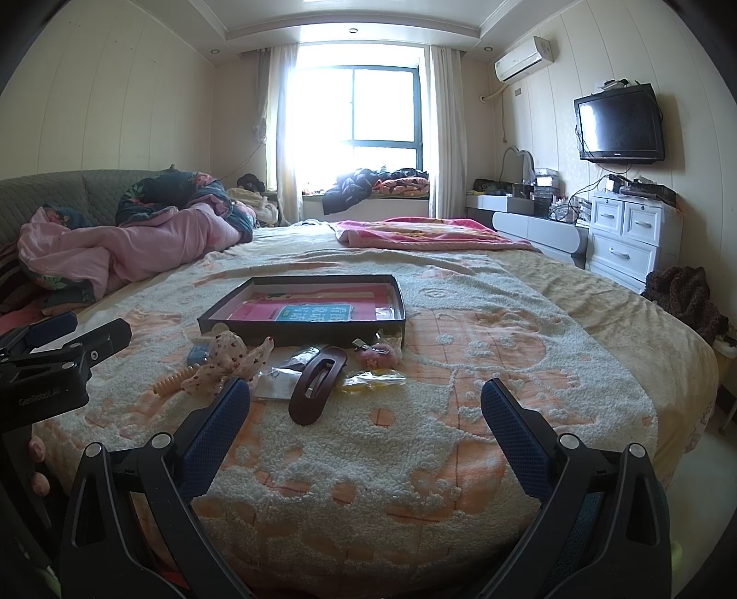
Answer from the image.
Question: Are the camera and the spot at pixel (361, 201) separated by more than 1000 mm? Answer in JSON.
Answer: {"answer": true}

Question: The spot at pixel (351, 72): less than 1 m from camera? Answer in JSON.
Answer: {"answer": false}

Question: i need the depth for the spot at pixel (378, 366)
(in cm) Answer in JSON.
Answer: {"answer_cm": 29.4}

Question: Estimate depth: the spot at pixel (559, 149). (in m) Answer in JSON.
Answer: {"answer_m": 1.715}

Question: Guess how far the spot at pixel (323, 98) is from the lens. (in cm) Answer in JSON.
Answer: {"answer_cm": 293.2}

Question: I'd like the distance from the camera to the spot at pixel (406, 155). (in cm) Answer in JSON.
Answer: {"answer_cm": 330.8}

